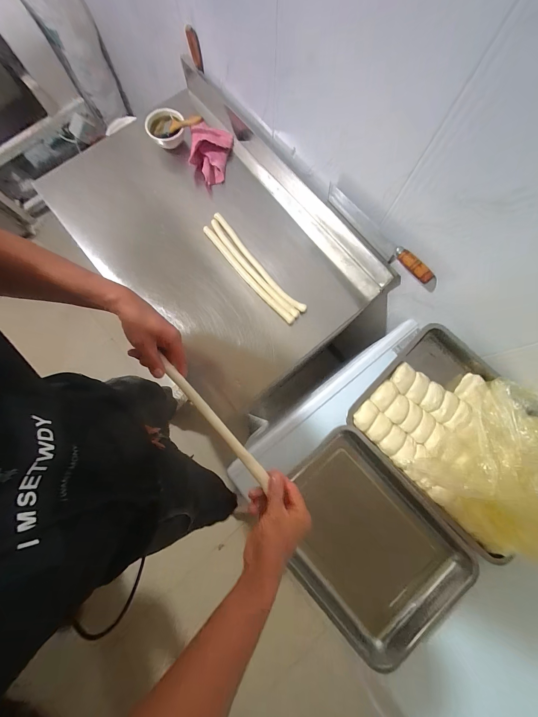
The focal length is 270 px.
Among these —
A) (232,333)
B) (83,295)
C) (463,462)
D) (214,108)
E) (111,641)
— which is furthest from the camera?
(111,641)

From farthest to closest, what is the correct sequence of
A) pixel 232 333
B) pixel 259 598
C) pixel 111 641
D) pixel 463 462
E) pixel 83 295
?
1. pixel 111 641
2. pixel 232 333
3. pixel 463 462
4. pixel 83 295
5. pixel 259 598

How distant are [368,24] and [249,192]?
501 millimetres

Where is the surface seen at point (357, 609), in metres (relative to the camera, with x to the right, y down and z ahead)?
(0.182, 0.517, 0.566)

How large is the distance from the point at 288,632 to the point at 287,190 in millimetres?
2055

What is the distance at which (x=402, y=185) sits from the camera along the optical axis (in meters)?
0.564

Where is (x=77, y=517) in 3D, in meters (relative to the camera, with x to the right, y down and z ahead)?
(-0.199, 0.166, 0.285)

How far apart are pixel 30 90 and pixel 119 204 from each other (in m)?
1.072

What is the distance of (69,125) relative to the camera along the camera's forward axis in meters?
1.373

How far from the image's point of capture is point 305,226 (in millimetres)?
843

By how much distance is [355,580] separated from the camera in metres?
0.594

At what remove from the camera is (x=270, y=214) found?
0.856 metres

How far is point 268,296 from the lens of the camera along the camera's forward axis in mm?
772

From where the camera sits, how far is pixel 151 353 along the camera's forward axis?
439mm

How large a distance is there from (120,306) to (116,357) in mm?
1469

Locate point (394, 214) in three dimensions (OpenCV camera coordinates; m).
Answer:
(0.284, -0.325, 0.620)

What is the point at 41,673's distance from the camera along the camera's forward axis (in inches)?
38.32

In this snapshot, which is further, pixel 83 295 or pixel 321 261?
pixel 321 261

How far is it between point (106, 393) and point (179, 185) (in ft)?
2.432

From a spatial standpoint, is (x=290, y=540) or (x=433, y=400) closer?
(x=290, y=540)

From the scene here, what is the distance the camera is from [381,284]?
2.552ft

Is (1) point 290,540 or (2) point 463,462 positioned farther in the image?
(2) point 463,462

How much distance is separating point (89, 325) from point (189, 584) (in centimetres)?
147.8
